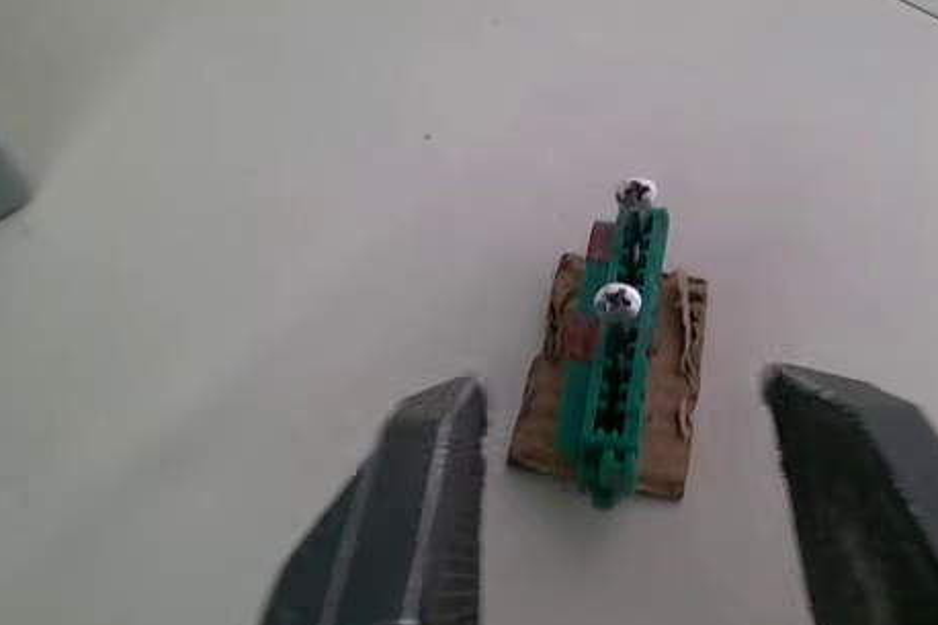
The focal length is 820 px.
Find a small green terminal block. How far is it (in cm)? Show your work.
Pixel: (609, 355)
Edge pixels: (591, 500), (631, 180)
Size in pixels = √((631 − 591)² + (500 − 180)²) = 322 px
Real size ≈ 5.2 cm
Distance from the camera = focal length × real size ÷ size in pixels = 820 × 5.2 ÷ 322 = 13.2 cm
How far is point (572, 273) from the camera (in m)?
0.143
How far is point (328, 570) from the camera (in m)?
0.064
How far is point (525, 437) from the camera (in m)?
0.129
